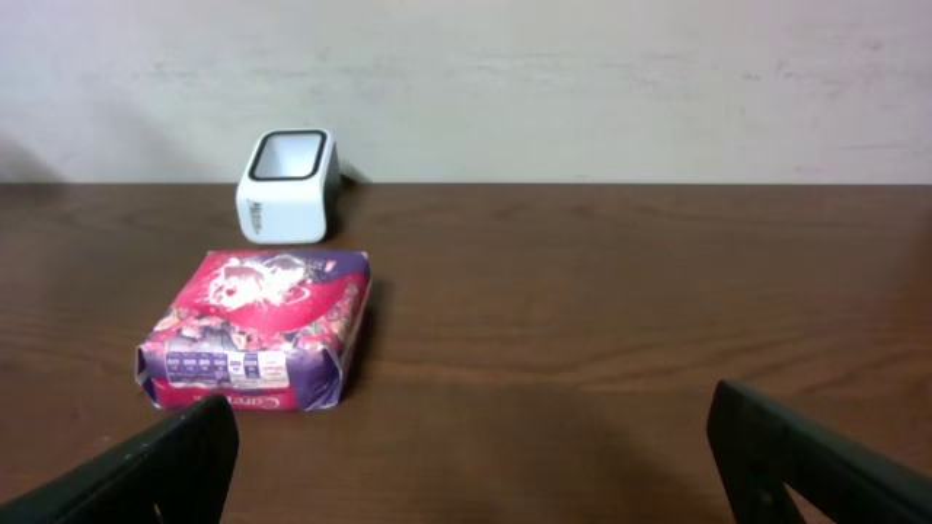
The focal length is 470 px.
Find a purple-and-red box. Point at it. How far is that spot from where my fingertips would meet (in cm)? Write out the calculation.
Where the fingertips would meet: pixel (460, 433), depth ≈ 9.5 cm
Purple-and-red box: pixel (251, 339), depth ≈ 28.1 cm
Ahead = object depth − fingertip depth = 28.1 − 9.5 = 18.6 cm
Right of the fingertips ≈ -12.5 cm
Down from the fingertips ≈ 1.3 cm
Total distance = √(ahead² + right² + down²) = √(18.6² + (-12.5)² + 1.3²) = 22.4 cm
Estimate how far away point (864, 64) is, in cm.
49.8
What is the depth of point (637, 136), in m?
0.555
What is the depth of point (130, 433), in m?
0.291
